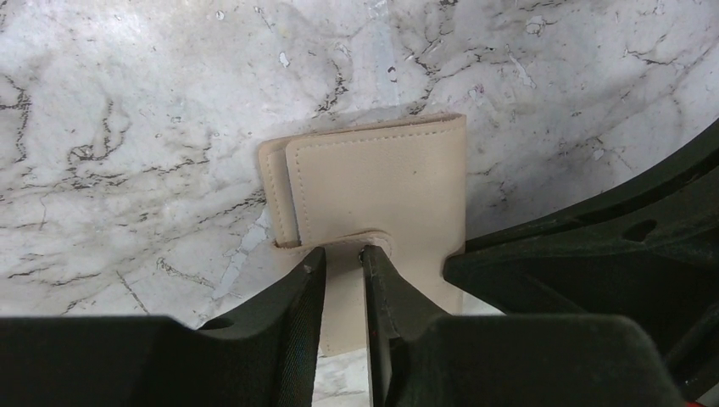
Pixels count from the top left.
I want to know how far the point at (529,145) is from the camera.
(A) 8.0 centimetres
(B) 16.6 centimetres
B

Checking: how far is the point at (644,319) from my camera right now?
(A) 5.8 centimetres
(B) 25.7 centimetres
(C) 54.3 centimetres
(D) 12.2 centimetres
D

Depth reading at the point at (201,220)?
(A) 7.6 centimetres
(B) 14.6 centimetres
B

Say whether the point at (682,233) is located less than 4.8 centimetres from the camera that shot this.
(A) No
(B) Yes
A

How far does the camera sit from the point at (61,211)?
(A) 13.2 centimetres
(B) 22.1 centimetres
A

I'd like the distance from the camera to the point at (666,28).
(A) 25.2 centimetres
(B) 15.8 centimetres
B

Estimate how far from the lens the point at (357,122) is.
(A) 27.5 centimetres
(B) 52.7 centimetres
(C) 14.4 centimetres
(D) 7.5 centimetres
C

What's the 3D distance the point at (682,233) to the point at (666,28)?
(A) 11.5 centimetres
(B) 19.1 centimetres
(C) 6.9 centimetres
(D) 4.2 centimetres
A

